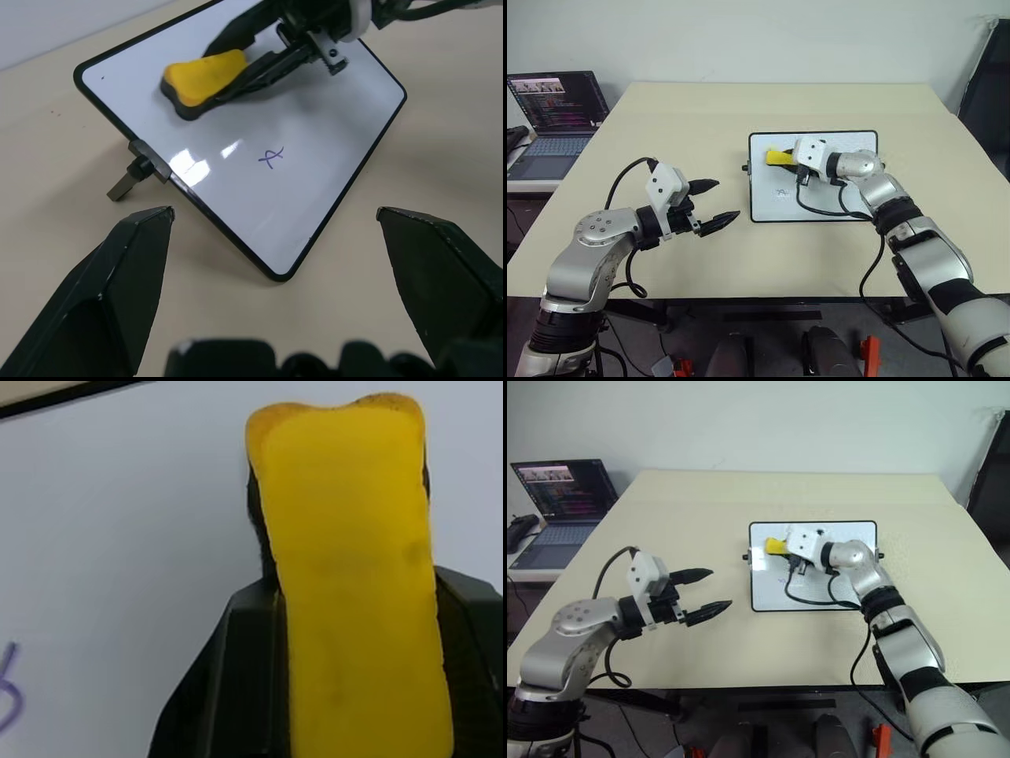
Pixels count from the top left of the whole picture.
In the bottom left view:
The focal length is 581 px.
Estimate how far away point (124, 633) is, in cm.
11.3
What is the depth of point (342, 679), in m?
0.083
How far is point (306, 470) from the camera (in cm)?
9.7
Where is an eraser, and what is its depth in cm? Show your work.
Pixel: (353, 600)
Edge pixels: (285, 600), (434, 585)
Size in the image = √((434 - 285)² + (600 - 585)²) = 150 px
Real size ≈ 2.3 cm
Distance = focal length · real size / size in the image = 581 · 2.3 / 150 = 8.9 cm
